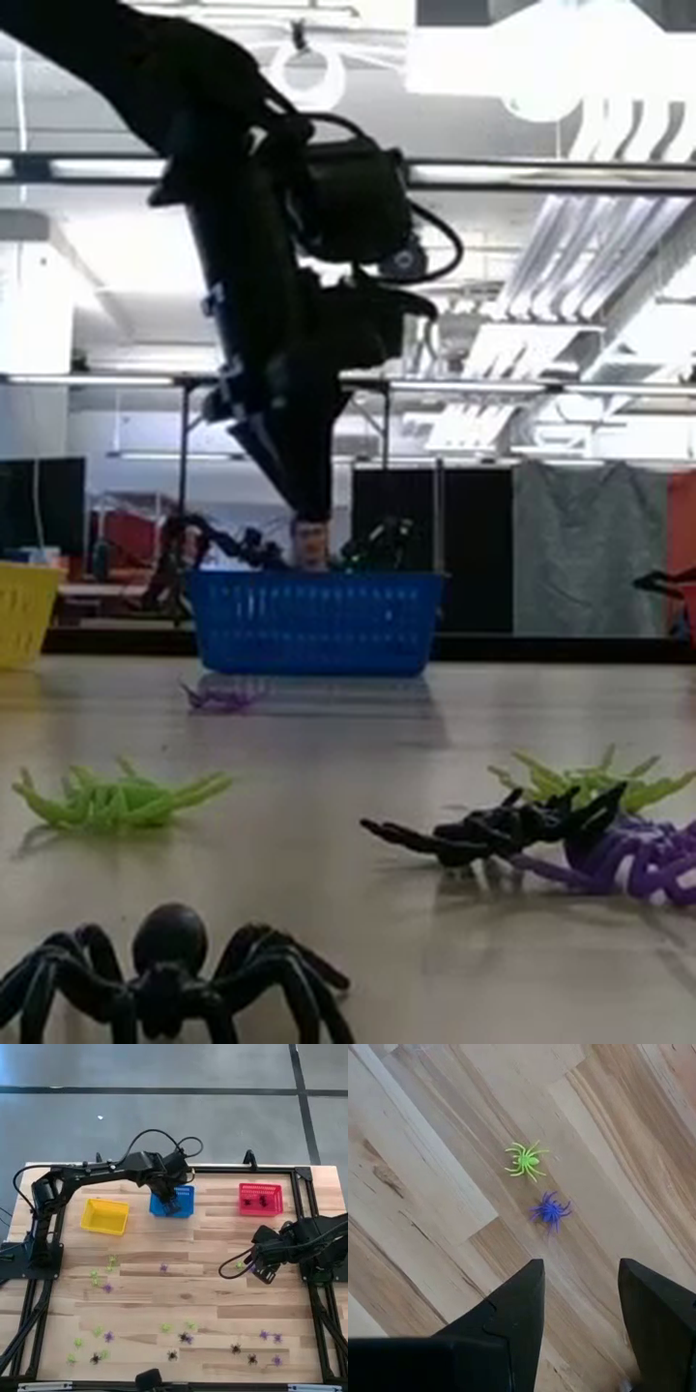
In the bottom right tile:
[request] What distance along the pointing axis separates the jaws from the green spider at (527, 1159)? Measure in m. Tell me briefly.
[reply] Still 0.152 m.
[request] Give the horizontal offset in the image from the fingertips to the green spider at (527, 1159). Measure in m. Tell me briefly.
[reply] It's 0.034 m left.
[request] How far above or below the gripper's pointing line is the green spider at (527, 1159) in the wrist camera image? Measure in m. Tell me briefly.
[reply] Looks like 0.012 m up.
